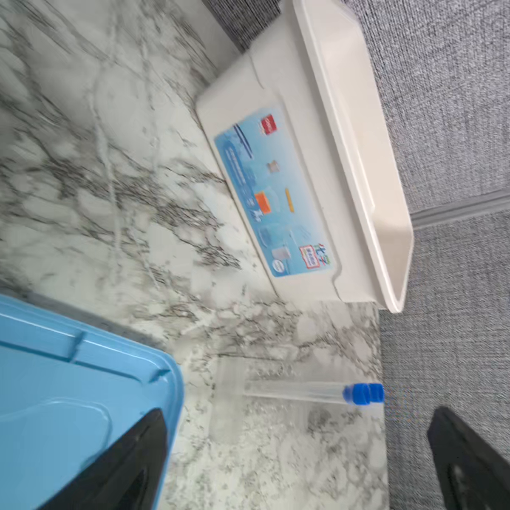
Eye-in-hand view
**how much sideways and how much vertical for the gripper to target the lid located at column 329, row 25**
4.3 centimetres right and 17.2 centimetres up

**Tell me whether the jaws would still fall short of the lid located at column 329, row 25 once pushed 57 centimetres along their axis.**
No

